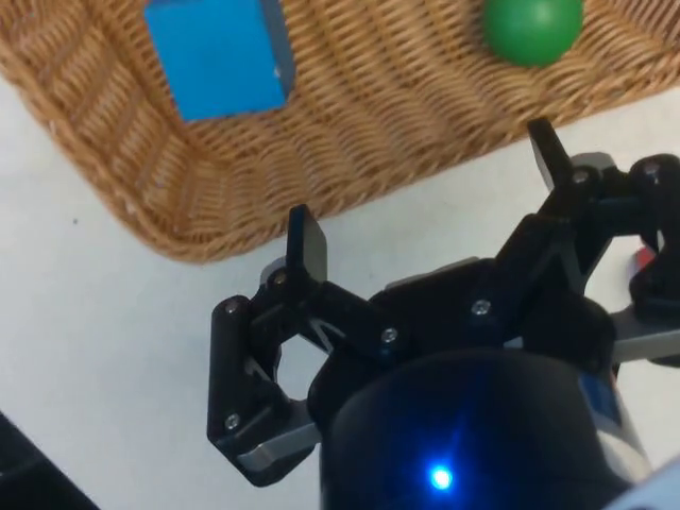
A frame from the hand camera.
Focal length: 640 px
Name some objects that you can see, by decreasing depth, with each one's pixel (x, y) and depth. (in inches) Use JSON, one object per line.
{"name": "red object", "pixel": [644, 256], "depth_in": 15.7}
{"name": "wicker basket", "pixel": [389, 95], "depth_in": 13.0}
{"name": "green ball", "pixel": [527, 33], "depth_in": 11.1}
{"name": "blue box", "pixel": [218, 57], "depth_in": 10.9}

